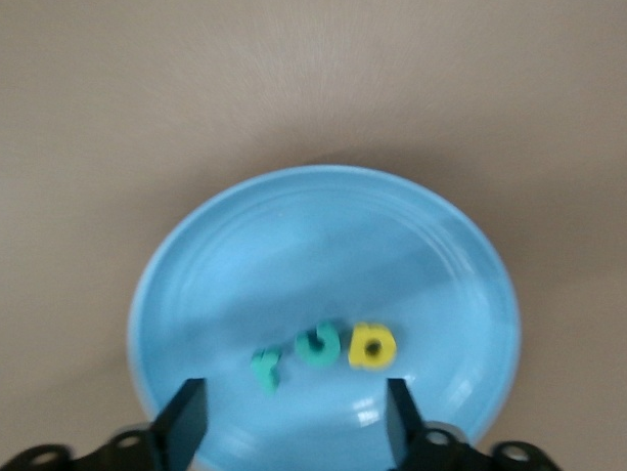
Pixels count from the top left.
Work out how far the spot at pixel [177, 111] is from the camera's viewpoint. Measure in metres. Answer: 0.194 metres
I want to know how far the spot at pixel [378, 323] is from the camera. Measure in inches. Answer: 8.6 inches
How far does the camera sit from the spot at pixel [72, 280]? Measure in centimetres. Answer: 21.9 centimetres
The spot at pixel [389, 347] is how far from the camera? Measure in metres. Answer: 0.216 metres
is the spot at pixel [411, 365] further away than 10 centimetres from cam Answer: Yes
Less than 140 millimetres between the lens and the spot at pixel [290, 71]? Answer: No
